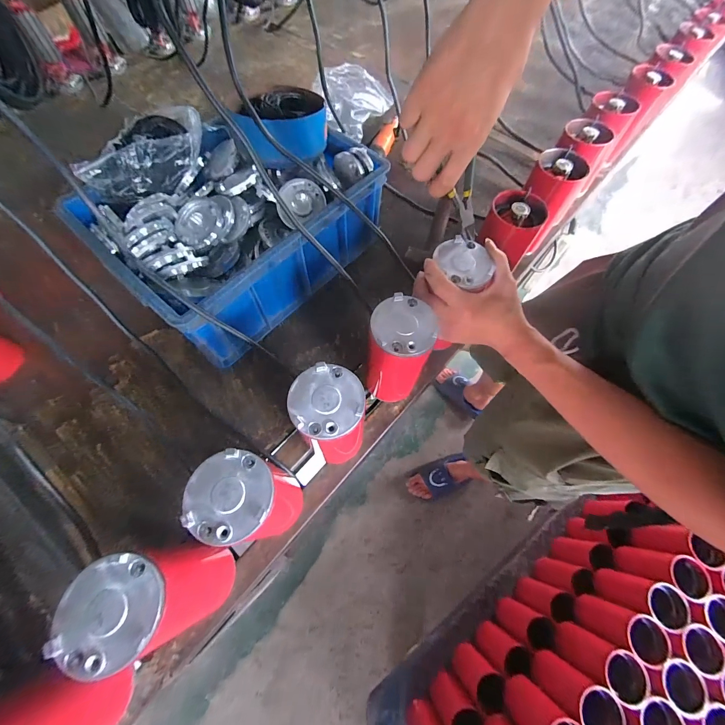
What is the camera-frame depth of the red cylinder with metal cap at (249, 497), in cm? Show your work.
Edge pixels: (182, 497), (303, 497)
Real size parallel to the image plane ≈ 13.3 cm
Apparent size = 303 - 182 = 121 px
Focal length ≈ 320 px
Distance from the camera = focal length * real size / apparent size = 320 * 13.3 / 121 = 35.2 cm
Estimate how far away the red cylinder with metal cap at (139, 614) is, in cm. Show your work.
Edge pixels: (45, 659), (225, 547)
Real size parallel to the image plane ≈ 20.7 cm
Apparent size = sqrt((225 - 45)^2 + (659 - 547)^2) = 212 px
Distance from the camera = focal length * real size / apparent size = 320 * 20.7 / 212 = 31.2 cm
